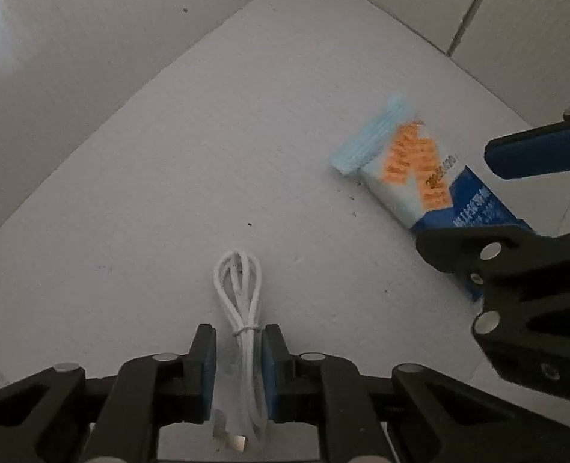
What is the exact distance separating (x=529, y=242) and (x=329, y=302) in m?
0.096

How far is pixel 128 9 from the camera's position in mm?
164

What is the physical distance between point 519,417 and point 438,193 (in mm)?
127

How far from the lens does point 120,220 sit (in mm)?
189

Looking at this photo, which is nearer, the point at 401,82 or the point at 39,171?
the point at 39,171

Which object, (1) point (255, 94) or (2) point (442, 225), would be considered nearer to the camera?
(2) point (442, 225)

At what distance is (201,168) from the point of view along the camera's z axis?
199 millimetres

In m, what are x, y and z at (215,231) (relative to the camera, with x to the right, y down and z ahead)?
(-0.030, 0.000, 0.192)

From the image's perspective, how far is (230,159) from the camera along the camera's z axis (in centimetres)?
20.1

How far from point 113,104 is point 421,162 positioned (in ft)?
0.476

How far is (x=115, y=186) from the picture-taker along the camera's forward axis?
0.194 metres

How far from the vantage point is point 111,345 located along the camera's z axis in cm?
17.4

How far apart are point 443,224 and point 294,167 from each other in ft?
0.232

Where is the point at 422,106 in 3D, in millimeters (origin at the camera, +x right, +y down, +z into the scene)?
(72, -63, 218)

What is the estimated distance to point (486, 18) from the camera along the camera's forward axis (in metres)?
0.188

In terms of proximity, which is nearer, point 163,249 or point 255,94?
point 163,249

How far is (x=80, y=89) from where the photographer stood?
17.3 centimetres
